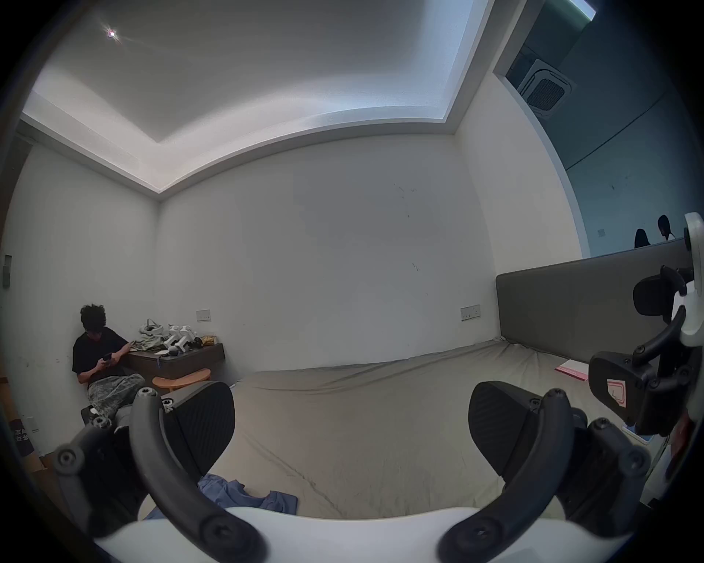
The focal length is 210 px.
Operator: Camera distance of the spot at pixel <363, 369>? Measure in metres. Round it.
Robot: Maybe 1.34 m.
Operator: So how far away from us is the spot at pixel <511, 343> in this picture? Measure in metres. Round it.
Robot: The spot at pixel <511, 343> sits about 1.17 m away.
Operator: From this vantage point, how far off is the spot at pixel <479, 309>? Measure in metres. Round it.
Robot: Looks like 1.40 m.
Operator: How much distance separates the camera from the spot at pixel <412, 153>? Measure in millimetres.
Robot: Depth: 1519 mm.
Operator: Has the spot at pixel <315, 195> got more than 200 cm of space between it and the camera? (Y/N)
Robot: N
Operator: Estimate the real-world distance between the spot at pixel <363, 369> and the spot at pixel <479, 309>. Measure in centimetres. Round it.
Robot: Roughly 98 cm.
